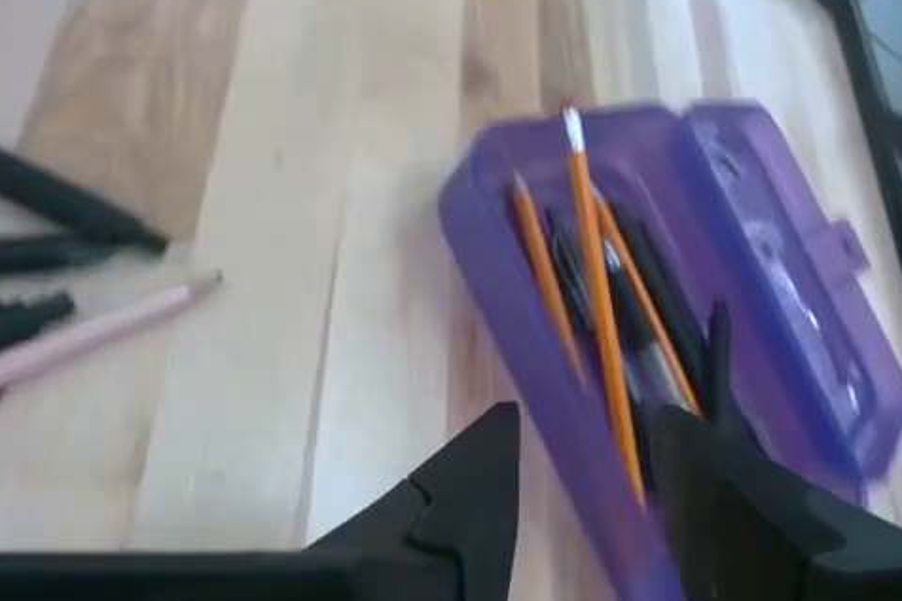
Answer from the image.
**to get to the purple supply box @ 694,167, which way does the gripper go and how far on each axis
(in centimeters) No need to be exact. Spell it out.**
right by seven centimetres / up by two centimetres / forward by twenty-one centimetres

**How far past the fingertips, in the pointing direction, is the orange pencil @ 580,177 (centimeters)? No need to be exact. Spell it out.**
fourteen centimetres

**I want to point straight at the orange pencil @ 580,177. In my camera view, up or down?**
up

